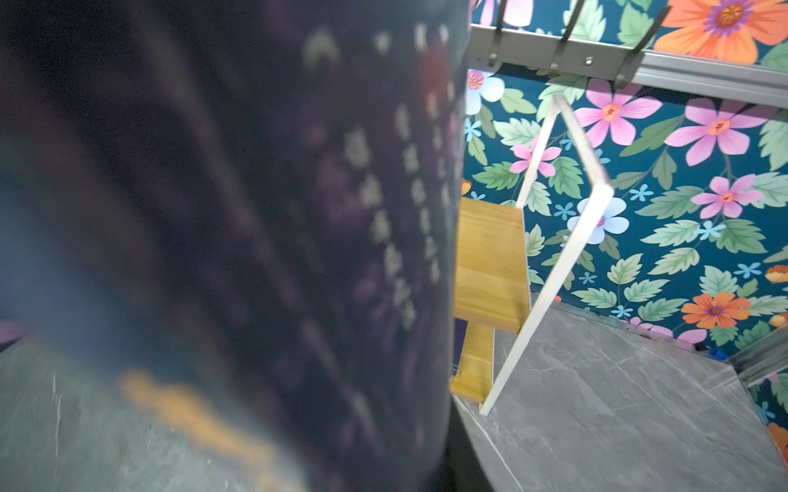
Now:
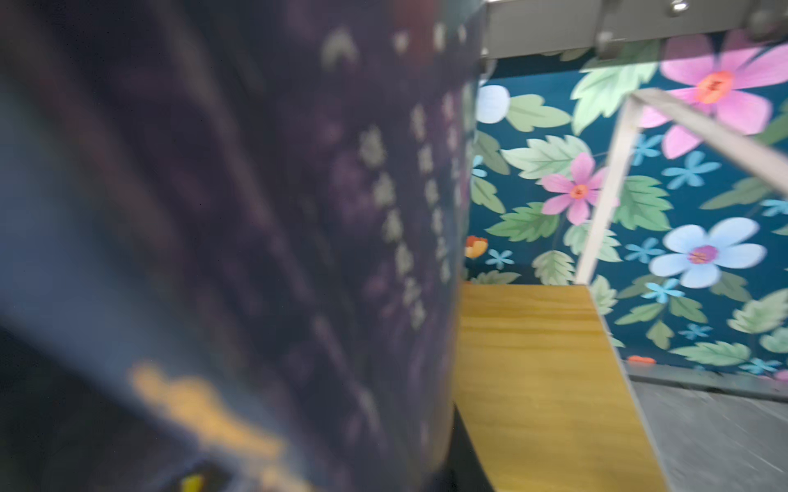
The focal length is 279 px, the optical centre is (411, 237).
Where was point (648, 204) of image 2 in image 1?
[571, 178]
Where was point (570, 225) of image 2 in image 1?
[524, 183]
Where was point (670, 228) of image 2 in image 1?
[581, 197]
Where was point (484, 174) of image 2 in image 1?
[479, 134]
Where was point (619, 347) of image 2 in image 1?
[539, 284]
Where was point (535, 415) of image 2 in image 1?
[476, 247]
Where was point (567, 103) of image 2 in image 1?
[536, 101]
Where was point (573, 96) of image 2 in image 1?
[539, 97]
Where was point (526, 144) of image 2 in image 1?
[508, 120]
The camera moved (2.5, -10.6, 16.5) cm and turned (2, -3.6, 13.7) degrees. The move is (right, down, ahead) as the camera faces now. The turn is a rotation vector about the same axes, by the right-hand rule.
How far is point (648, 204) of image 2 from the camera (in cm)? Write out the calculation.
In image 1: (571, 178)
Lens distortion: small
Without the rotation = (571, 178) rotated by (-2, 3.6, -13.7) degrees = (575, 147)
Disparity in x = 575 − 648 = -73 px
Pixels from centre = 575 − 411 = 164 px
Depth = (focal length × move right − pixels from centre × move ahead) / disparity = (279 × 2.5 − 164 × 16.5) / (-73) = (697.5 − 2706) / (-73) = -2008.5 / (-73) = 27.5 cm
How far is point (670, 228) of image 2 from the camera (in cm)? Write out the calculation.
In image 1: (581, 197)
Lens distortion: small
Without the rotation = (581, 197) rotated by (-2, 3.6, -13.7) degrees = (591, 163)
Disparity in x = 591 − 670 = -79 px
Pixels from centre = 591 − 411 = 180 px
Depth = (focal length × move right − pixels from centre × move ahead) / disparity = (279 × 2.5 − 180 × 16.5) / (-79) = (697.5 − 2970) / (-79) = -2272.5 / (-79) = 28.8 cm
